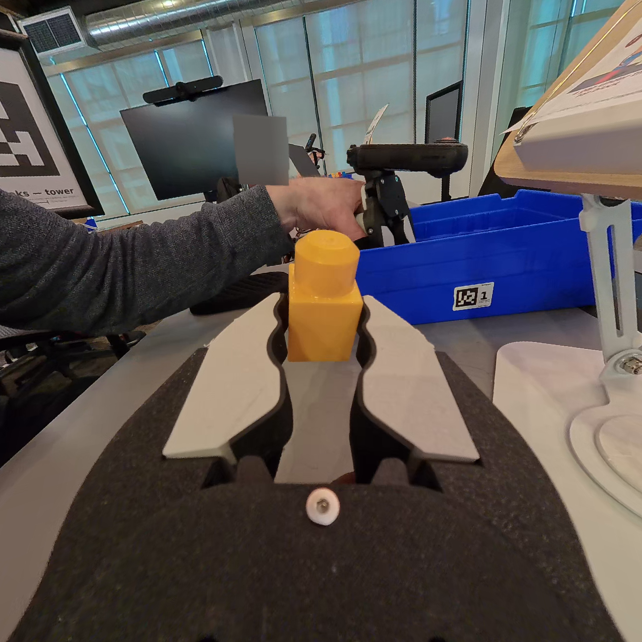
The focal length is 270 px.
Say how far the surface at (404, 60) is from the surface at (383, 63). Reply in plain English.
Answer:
Approximately 302 millimeters.
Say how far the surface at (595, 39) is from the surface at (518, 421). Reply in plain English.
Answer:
Approximately 265 millimeters.
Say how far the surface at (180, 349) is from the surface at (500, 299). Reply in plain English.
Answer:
Approximately 404 millimeters.
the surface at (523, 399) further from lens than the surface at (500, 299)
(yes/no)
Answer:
no
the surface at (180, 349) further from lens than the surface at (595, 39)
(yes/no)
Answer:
yes
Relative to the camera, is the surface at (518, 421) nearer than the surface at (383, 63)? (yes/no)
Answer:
yes
